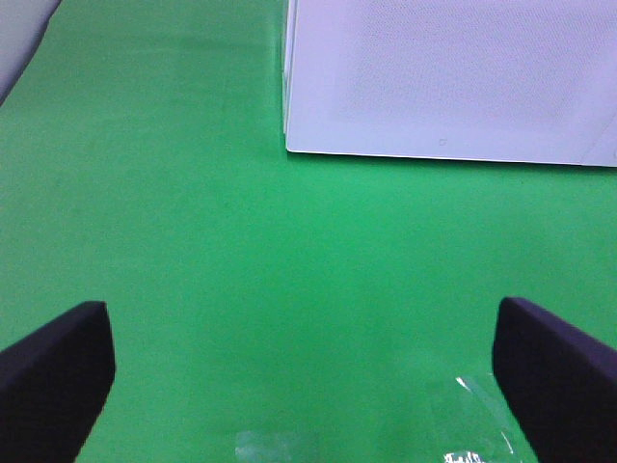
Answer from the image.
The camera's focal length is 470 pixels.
What's the distance from my viewpoint to the spot at pixel <94, 44>, in cm?
Answer: 66.2 cm.
Are the camera and the spot at pixel <254, 313> separated by more than 21 cm? Reply YES or NO.
Answer: YES.
Say whether the spot at pixel <198, 170> is located less than 30 cm from the camera that shot this. Reply YES or NO.
Answer: NO.
how far away is the spot at pixel <114, 443> from the camera in this shot
Use cm.
Answer: 32.2 cm.
need distance the spot at pixel <446, 187> to the spot at pixel <114, 443>
Use cm.
Answer: 37.4 cm.
Tell me the distance from the camera to the spot at pixel <288, 149>. Use cm.
Answer: 50.8 cm.
